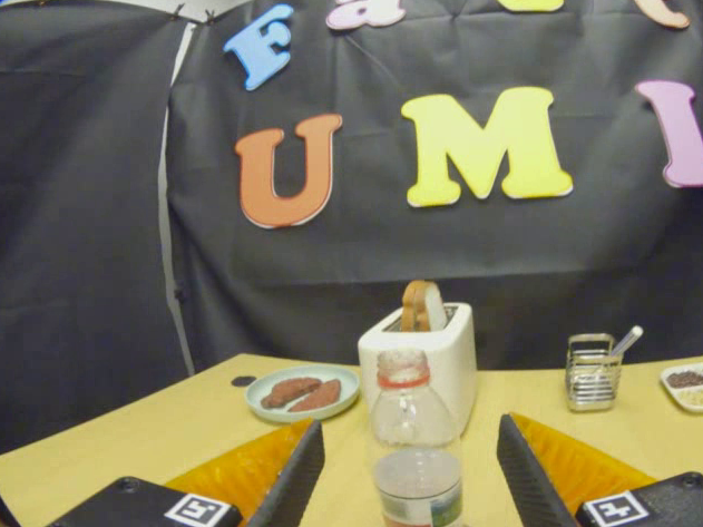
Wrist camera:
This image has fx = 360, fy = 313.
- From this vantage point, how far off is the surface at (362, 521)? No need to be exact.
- About 26 cm
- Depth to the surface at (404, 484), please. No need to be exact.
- About 16 cm
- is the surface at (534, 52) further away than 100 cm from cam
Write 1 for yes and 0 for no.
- 0
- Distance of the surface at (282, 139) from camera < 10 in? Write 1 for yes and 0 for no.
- 0
